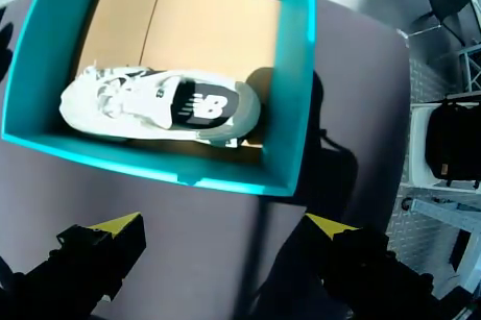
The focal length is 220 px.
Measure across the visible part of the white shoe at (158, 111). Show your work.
Real size ≈ 7.5 cm
Edges: (157, 140), (161, 71)
Size in the image = √((161 - 157)² + (140 - 71)²) = 69 px
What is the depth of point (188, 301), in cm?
33.6
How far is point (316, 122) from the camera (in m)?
0.333
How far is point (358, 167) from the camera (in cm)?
33.8
